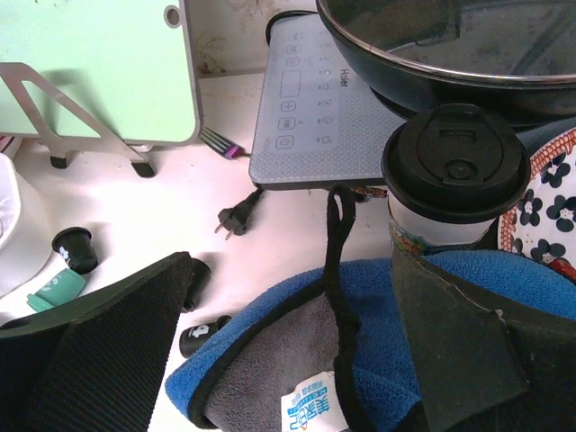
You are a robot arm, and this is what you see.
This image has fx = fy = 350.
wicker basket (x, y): Not visible.
plug (x, y): (236, 216)
sensor-to-point (313, 378) distance (millimeters): 167
point-to-point distance point (140, 246)–the blue-and-grey cloth at (288, 360) (millimeters): 235
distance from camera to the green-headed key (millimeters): Not in view.
camera range to point (88, 317) (millimeters): 80
